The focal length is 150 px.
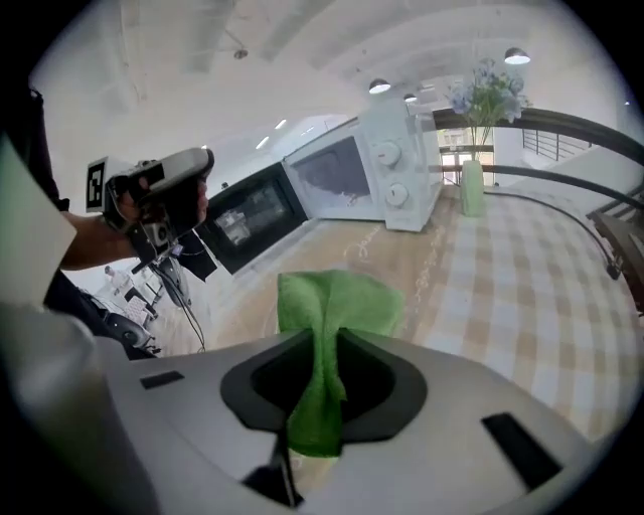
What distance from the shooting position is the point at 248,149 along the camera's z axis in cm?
340.2

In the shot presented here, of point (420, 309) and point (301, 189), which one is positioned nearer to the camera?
point (420, 309)

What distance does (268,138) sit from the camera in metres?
3.45

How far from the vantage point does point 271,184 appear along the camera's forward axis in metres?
0.47

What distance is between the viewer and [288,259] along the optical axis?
1.409 feet

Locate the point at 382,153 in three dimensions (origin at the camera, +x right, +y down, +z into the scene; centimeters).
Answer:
(9.6, -16.8, 21.5)

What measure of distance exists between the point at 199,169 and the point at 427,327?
32.8 cm

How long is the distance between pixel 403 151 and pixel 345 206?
0.25 metres

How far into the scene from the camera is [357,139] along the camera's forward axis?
0.26m

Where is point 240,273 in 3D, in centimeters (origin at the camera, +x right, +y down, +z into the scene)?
(-28.7, 6.3, 47.7)

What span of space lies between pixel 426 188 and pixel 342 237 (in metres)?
0.23

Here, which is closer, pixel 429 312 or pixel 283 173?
pixel 429 312

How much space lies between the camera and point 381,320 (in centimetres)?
11.6

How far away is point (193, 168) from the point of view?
0.12m

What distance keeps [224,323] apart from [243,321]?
6.3 centimetres

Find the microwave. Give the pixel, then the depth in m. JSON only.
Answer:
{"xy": [387, 162], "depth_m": 0.218}

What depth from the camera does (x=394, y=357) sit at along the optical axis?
6.1 centimetres

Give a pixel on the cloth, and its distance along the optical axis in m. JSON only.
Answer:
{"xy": [337, 297], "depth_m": 0.116}

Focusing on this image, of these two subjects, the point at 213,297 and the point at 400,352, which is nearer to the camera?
the point at 400,352
